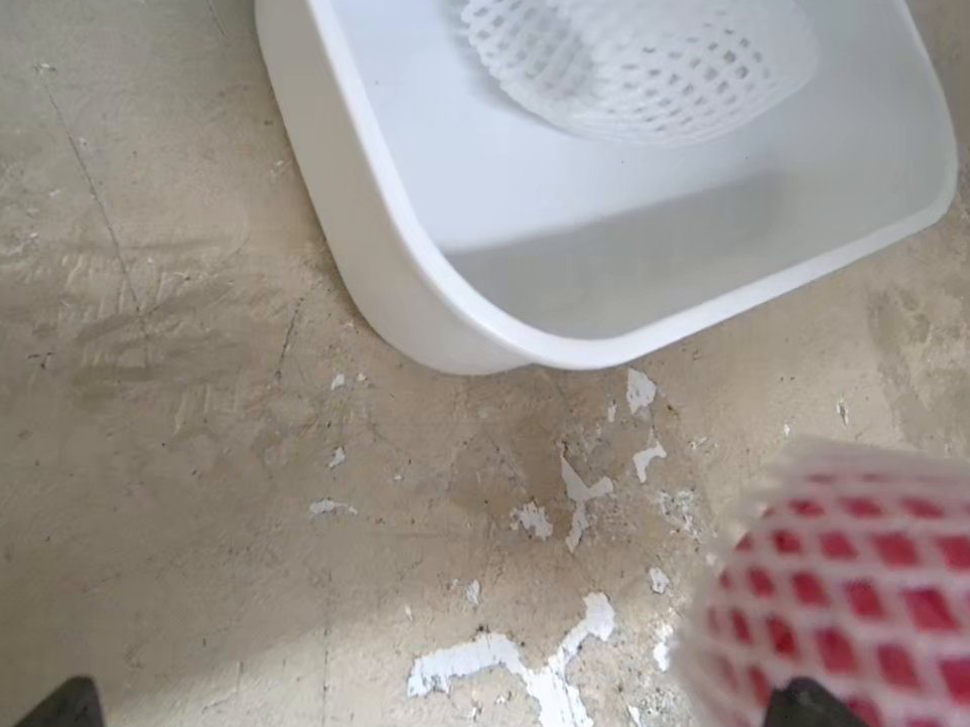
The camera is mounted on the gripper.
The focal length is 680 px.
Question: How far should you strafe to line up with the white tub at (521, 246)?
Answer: 1.1 inches to the right.

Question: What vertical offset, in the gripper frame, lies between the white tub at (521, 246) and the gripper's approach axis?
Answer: 0.4 inches up.

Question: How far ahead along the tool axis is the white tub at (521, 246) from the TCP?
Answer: Around 6.2 inches.

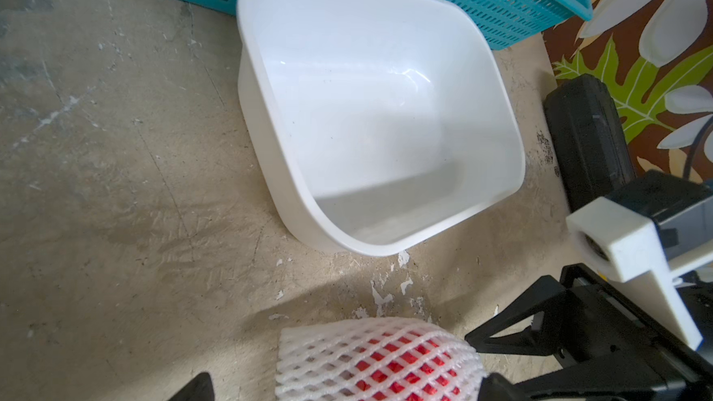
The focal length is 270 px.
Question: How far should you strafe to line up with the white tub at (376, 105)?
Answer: 1.0 inches to the right.

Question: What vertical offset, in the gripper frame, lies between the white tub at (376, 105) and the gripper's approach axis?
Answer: 2.9 inches up.

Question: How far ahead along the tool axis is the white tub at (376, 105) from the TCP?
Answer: Around 8.4 inches.

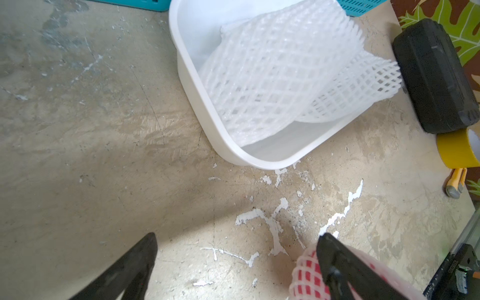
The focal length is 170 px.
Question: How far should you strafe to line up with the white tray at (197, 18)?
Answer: 1.5 inches to the left.

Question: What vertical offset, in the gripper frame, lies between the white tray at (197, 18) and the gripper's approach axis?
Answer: 4.7 inches up.

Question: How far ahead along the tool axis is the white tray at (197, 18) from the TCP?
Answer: Around 5.1 inches.

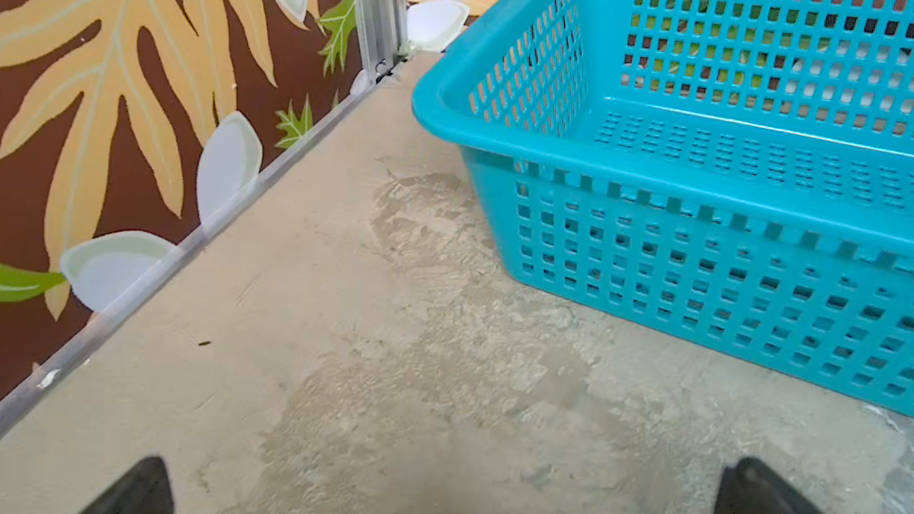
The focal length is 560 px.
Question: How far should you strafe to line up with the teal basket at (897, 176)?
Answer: 10.7 inches to the right.

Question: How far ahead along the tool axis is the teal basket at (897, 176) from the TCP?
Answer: Around 9.4 inches.

